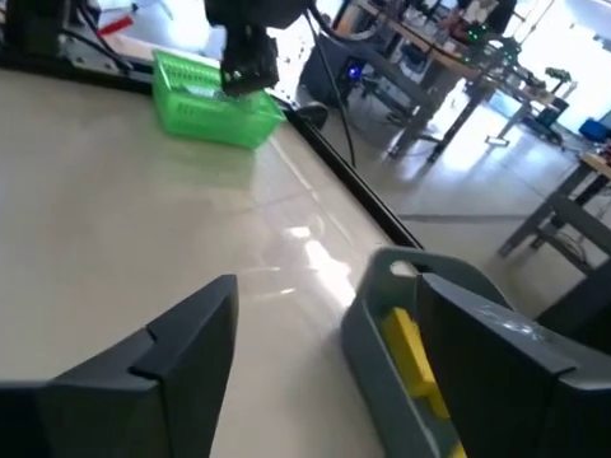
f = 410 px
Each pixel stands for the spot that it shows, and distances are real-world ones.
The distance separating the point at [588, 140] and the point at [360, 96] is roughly 2.6 m.
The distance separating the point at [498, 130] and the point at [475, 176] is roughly 1.7 m.
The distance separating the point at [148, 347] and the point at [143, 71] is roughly 0.5 m.
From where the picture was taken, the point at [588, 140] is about 4.5 m away.
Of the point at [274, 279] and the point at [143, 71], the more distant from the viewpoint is the point at [143, 71].
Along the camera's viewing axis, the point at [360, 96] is 3.9 m out.
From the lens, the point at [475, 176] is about 3.9 m away.
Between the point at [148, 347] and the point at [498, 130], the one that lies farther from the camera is the point at [498, 130].
